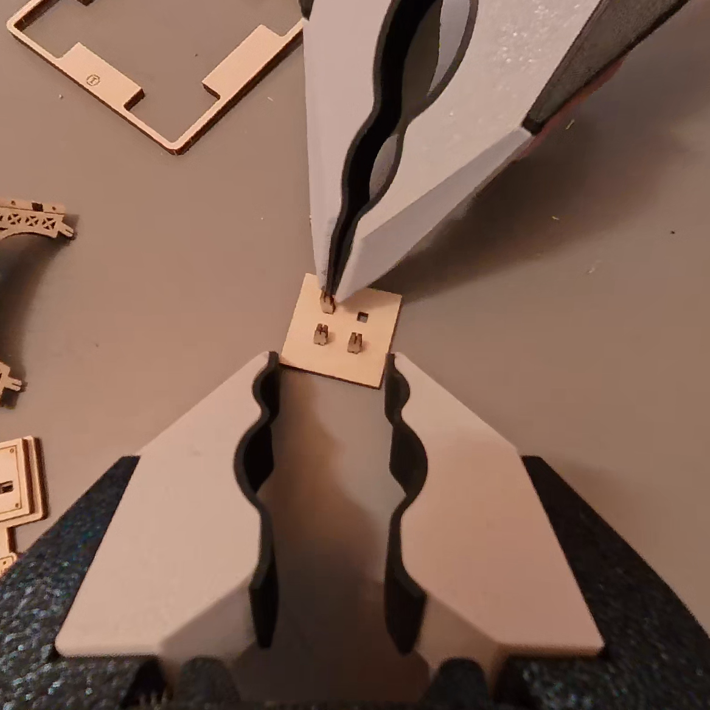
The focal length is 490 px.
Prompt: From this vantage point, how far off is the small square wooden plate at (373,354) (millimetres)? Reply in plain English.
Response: The small square wooden plate at (373,354) lies at roughly 154 millimetres from the camera.

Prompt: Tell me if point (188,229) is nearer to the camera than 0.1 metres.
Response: No.

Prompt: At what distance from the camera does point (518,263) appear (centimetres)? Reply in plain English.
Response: Point (518,263) appears at a camera distance of 16.9 centimetres.

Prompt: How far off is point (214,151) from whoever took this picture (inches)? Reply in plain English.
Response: Point (214,151) has a depth from the camera of 7.2 inches.

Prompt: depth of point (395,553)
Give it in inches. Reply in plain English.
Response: In this image, the depth of point (395,553) is roughly 2.9 inches.

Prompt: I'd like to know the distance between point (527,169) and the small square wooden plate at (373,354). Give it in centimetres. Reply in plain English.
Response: distance from point (527,169) to the small square wooden plate at (373,354) is roughly 8.8 centimetres

